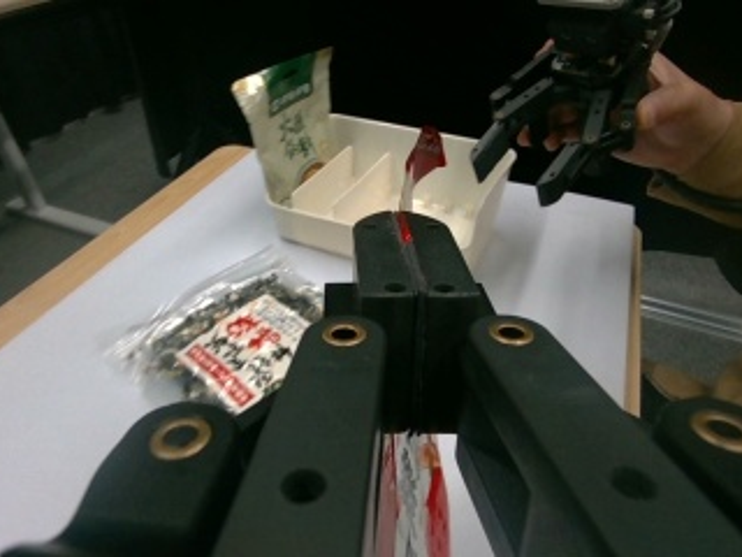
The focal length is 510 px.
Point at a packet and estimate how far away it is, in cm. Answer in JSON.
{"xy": [284, 93], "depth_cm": 50.3}
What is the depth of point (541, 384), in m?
0.066
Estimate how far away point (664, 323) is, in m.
1.348
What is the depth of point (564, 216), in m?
0.584
